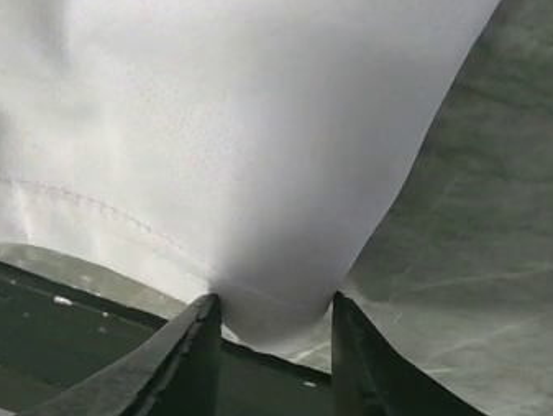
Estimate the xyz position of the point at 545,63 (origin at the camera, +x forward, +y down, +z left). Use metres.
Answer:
(0.095, -0.022, -0.040)

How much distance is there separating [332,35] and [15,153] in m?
0.073

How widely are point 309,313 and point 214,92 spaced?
62 mm

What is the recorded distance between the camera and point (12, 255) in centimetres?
18.4

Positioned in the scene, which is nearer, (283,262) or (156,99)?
(156,99)

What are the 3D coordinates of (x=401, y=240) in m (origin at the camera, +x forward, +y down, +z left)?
(0.135, 0.007, -0.026)

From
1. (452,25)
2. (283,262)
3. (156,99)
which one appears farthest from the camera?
(283,262)

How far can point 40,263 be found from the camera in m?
0.183

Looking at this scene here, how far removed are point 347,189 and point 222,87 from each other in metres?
0.030

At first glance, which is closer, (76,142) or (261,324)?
(76,142)

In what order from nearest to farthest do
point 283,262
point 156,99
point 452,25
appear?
point 452,25, point 156,99, point 283,262

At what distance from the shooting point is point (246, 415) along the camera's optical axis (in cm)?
22.1

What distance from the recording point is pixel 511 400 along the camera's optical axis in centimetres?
17.4

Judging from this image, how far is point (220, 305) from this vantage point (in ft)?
0.496

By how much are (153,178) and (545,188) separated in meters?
0.075

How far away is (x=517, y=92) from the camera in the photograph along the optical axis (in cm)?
10.1

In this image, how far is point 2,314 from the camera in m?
0.211

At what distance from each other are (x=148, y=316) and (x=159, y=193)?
0.068 metres

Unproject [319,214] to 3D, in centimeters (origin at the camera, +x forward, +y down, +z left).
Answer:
(12.7, 0.1, -0.8)

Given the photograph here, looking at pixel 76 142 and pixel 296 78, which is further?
pixel 76 142

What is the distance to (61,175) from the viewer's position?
0.452ft

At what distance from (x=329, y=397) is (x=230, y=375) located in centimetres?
3.2

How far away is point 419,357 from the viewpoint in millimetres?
169
